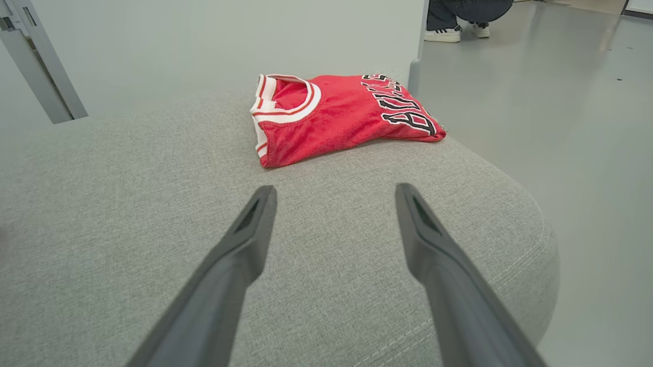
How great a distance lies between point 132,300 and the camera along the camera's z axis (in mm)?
199

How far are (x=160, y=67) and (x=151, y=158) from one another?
507mm

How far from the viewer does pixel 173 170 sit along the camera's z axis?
0.297 meters

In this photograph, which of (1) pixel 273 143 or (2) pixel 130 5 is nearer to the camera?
(1) pixel 273 143

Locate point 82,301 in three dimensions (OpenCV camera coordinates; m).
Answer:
(-0.165, 0.080, 0.197)

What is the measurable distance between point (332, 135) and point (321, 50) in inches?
25.04

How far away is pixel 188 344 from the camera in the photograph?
57mm

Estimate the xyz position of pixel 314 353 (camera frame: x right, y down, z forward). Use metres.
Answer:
(-0.008, 0.106, 0.189)

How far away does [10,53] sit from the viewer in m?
0.553

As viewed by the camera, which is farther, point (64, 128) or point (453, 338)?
point (64, 128)

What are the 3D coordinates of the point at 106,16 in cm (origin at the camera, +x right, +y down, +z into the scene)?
(-47.0, -35.6, 59.4)

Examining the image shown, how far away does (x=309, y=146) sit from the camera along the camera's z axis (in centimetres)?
31.1

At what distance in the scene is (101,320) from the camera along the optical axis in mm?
190

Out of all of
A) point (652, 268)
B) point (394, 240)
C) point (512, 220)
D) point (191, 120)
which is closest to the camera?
point (394, 240)

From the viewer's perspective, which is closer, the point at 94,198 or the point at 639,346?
the point at 94,198

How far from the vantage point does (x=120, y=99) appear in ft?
2.283

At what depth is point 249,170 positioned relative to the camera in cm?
29.8

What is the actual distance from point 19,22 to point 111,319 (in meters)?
0.710

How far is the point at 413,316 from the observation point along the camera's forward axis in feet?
0.683

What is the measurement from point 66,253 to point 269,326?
6.63 inches

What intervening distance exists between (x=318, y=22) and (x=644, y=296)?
0.958 m

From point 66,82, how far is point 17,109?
11.9 centimetres

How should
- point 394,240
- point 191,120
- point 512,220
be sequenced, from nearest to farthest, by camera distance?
1. point 394,240
2. point 512,220
3. point 191,120
